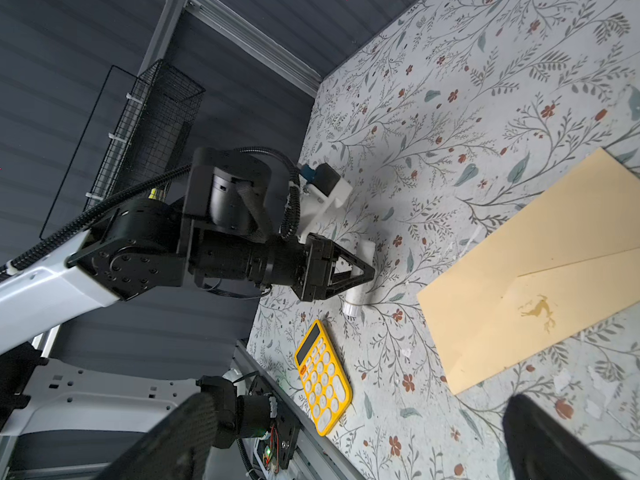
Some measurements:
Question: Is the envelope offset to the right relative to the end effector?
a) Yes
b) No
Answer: a) Yes

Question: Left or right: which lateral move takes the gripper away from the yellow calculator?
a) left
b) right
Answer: b) right

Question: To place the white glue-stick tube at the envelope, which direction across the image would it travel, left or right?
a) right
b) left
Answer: a) right

